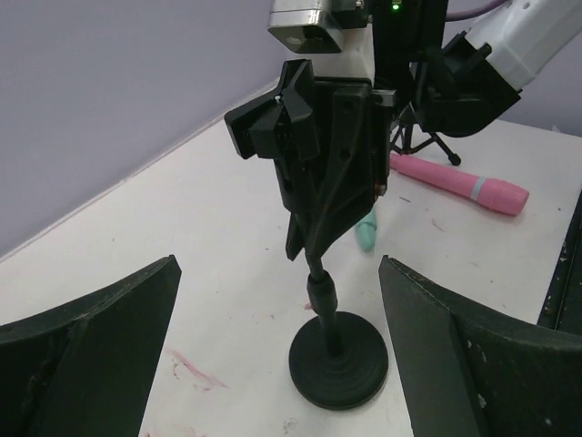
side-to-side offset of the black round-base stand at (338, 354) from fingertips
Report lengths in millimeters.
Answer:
For the fingers to line up with the black round-base stand at (338, 354), the hand should shift 56 mm to the right.
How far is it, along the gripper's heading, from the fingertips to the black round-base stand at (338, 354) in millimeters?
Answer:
Along the tool axis, the black round-base stand at (338, 354) sits beyond the tool tip by 58 mm.
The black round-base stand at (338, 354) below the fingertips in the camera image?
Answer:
Yes.
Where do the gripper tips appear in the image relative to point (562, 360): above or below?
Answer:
In the image, the gripper tips are above point (562, 360).
